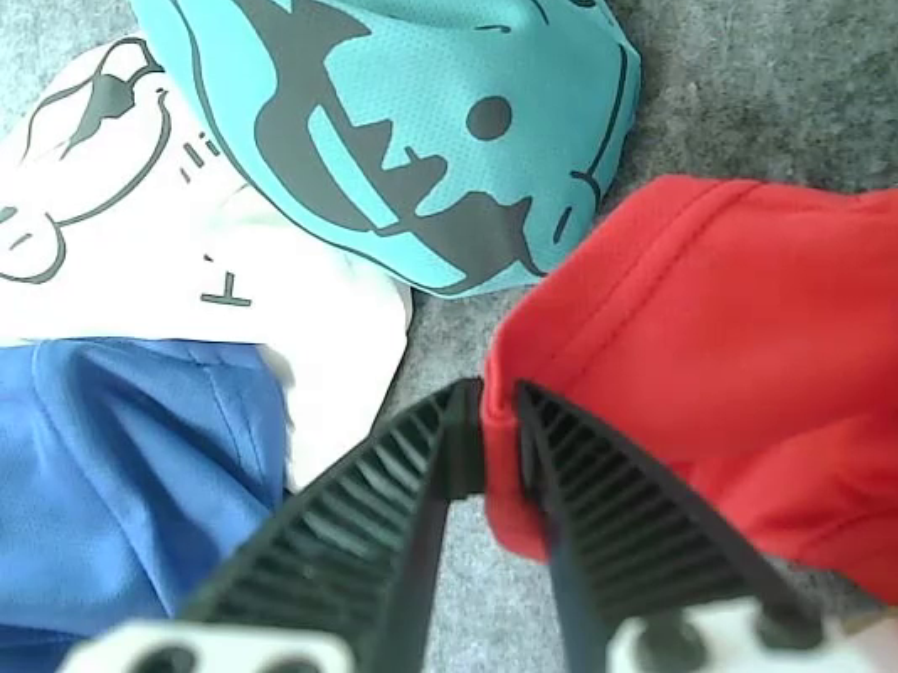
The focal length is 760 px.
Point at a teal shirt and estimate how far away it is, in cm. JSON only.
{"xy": [390, 37], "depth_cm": 15.9}
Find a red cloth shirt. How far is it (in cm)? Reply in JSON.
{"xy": [850, 365], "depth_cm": 15.6}
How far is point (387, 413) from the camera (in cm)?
24.4
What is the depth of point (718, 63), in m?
0.215
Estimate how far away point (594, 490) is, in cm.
10.0
